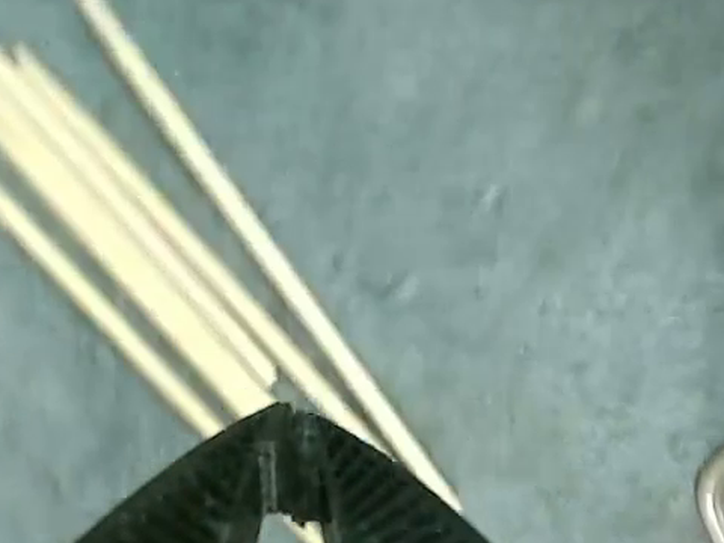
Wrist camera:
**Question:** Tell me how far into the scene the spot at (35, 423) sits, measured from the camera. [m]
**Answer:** 0.225

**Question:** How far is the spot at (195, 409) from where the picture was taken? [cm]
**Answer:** 22.9

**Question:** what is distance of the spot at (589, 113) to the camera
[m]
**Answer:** 0.215

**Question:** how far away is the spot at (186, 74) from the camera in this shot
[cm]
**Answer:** 20.5

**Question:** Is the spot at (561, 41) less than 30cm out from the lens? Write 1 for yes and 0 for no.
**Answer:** 1

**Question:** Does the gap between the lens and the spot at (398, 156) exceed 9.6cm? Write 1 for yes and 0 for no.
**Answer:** 1

